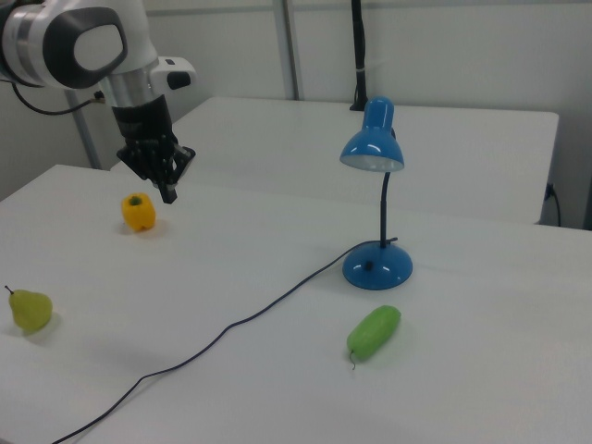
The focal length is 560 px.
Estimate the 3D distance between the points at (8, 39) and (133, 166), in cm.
26.4
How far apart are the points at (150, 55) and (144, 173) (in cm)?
19.6
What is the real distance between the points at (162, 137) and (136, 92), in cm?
8.3
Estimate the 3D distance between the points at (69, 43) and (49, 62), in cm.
3.2
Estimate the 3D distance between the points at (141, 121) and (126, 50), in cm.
10.7
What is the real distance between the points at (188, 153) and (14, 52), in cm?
26.2
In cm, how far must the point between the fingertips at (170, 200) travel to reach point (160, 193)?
2.3
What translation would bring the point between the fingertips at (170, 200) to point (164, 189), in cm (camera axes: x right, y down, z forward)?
-0.4, -1.6, -2.7
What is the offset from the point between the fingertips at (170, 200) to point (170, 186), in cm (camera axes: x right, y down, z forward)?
0.6, -2.1, -2.8
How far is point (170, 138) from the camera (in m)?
0.82
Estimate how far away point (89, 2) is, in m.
0.66
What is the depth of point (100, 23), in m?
0.65
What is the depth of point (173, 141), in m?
0.83
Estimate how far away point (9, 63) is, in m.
0.66
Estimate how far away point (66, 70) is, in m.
0.64
